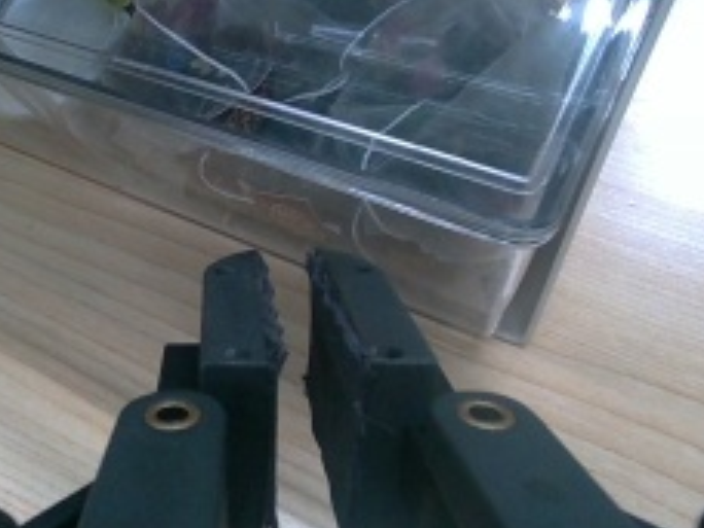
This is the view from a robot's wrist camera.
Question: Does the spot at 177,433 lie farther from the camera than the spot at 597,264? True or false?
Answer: False

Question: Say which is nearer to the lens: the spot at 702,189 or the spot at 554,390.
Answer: The spot at 554,390

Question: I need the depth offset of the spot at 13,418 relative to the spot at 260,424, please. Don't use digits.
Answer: Nine centimetres

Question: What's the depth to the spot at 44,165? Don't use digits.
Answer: Twenty-three centimetres

